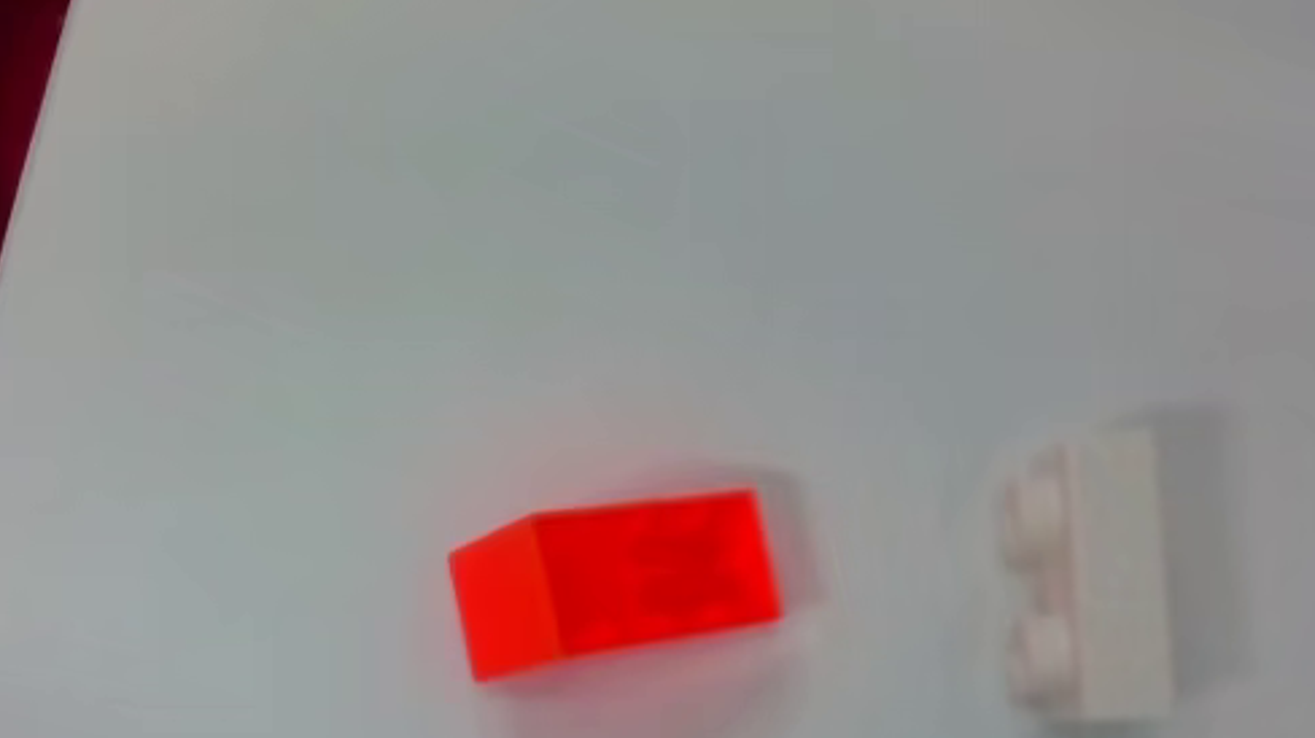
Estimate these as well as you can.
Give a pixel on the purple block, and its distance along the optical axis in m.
This photo doesn't show any purple block.
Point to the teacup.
I can't tell, because I don't see any teacup.
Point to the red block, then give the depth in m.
(615,585), 0.177 meters
